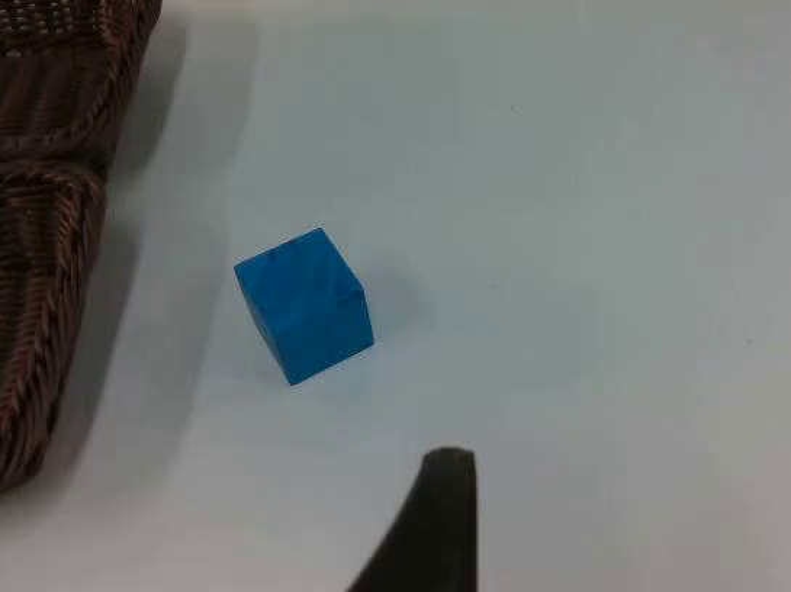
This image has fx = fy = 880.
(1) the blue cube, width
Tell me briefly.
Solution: Probably around 5.3 centimeters.
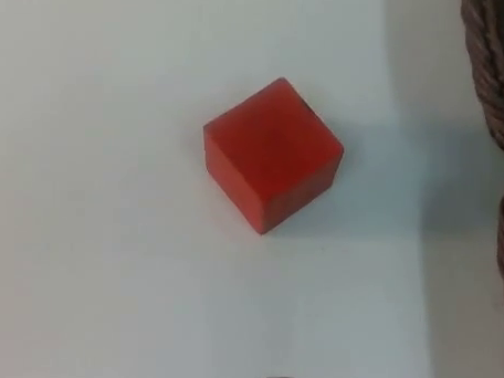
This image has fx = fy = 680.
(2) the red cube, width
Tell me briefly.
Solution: Probably around 6.2 centimeters.
